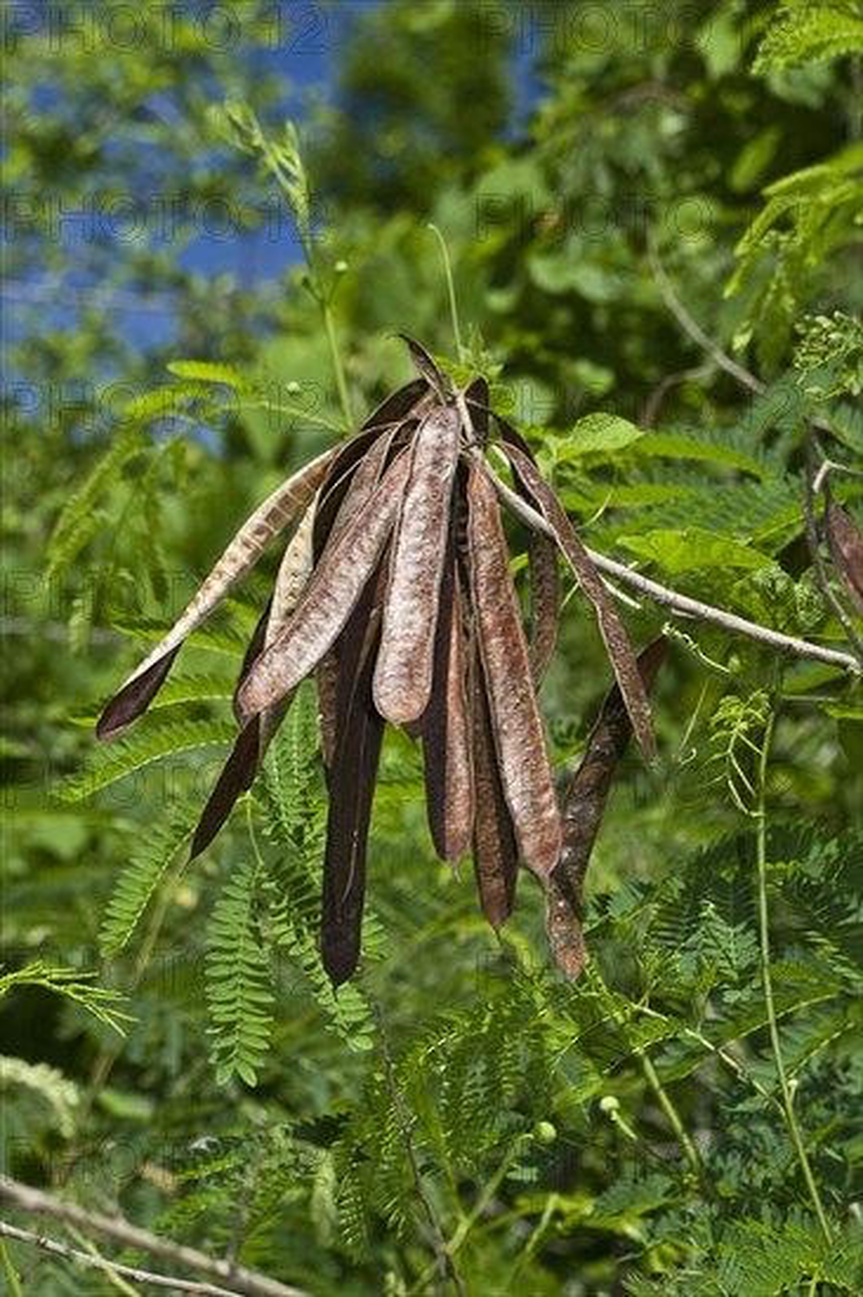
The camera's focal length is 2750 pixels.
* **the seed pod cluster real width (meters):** 0.157
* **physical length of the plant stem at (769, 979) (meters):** 0.189
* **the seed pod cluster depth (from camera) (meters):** 0.840
